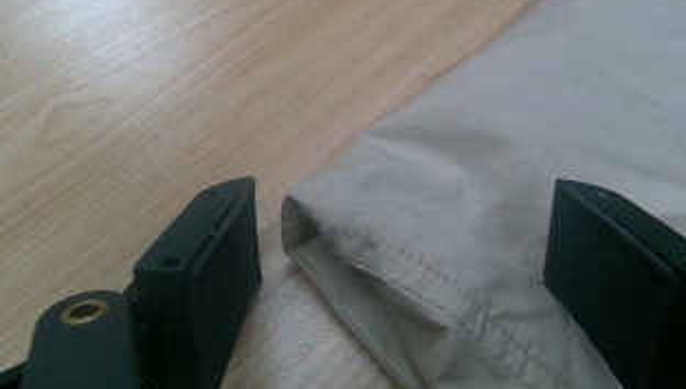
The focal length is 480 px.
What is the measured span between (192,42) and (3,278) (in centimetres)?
7.7

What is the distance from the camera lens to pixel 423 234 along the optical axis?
93 mm

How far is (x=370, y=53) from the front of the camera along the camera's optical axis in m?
0.139

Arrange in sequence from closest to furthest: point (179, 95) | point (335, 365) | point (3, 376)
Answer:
point (3, 376)
point (335, 365)
point (179, 95)

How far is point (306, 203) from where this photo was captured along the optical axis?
0.301ft

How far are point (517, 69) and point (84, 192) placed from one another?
0.112 meters

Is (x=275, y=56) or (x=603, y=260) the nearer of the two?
(x=603, y=260)

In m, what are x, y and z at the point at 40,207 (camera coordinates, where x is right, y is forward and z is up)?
(-0.070, 0.112, -0.003)

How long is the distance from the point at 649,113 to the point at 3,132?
6.36 inches

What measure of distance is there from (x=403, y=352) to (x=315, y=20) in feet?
0.337

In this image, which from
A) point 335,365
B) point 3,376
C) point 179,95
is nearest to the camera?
point 3,376

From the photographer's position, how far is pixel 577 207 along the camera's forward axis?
0.081 metres

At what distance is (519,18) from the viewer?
14.9 centimetres

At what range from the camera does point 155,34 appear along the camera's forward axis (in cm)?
14.1

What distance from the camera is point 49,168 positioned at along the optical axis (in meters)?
0.117

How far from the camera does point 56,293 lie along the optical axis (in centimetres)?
10.2

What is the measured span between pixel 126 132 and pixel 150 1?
51 mm

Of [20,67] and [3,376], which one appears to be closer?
[3,376]

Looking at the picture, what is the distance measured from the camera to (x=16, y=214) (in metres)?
0.111

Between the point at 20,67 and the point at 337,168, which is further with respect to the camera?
the point at 20,67

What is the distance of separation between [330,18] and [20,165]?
0.306 ft

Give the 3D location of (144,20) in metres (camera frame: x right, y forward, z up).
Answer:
(-0.060, 0.143, 0.052)

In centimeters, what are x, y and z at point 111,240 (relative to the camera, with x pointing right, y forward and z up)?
(-5.2, 10.8, -1.0)
